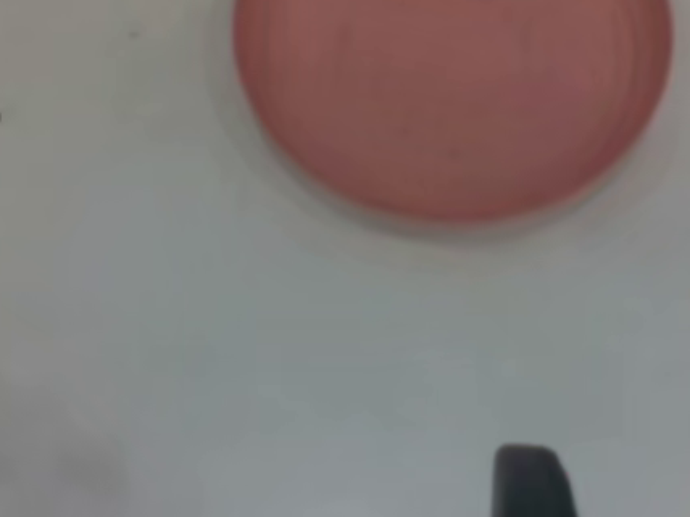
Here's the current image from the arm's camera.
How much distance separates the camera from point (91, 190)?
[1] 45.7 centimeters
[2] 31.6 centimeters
[1] 45.7 centimeters
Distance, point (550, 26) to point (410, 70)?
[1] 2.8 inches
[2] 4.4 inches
[1] 2.8 inches
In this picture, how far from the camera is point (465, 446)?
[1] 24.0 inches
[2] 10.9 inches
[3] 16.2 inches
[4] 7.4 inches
[3] 16.2 inches
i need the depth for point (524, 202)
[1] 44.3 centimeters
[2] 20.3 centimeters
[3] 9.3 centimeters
[1] 44.3 centimeters
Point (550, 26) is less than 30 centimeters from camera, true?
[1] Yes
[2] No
[2] No
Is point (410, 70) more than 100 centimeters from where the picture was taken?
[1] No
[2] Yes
[1] No
